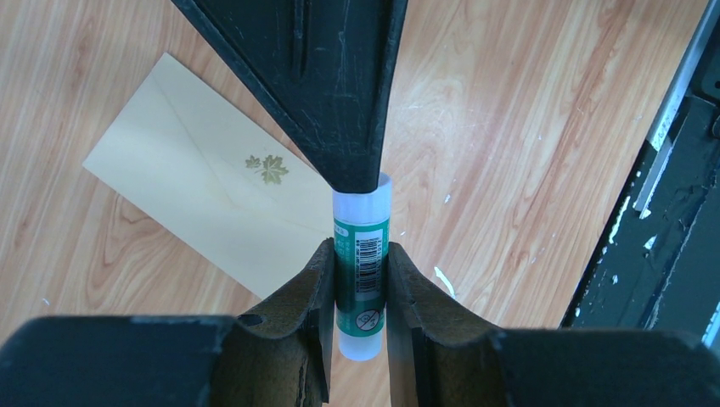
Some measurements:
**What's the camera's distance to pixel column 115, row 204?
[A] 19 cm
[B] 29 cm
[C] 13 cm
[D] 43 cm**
B

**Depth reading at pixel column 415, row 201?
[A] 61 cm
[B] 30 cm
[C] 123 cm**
B

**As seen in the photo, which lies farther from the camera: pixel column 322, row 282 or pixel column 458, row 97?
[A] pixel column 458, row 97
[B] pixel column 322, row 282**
A

